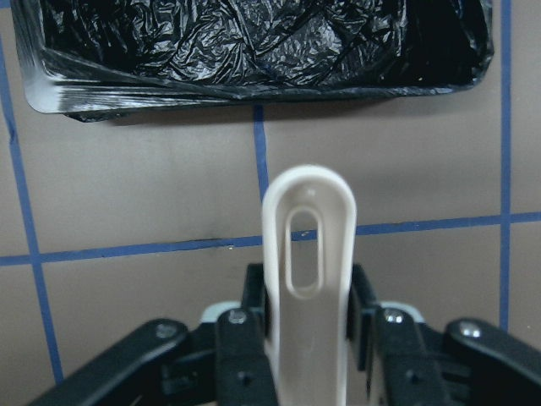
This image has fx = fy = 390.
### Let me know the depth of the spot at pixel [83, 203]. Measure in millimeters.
395 mm

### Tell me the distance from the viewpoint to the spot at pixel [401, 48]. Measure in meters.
0.37 m

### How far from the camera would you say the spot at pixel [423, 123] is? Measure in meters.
0.39 m

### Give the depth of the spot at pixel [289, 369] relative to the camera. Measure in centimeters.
17 cm

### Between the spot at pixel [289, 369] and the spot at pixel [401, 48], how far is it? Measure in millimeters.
314 mm

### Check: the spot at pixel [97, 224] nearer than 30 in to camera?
Yes

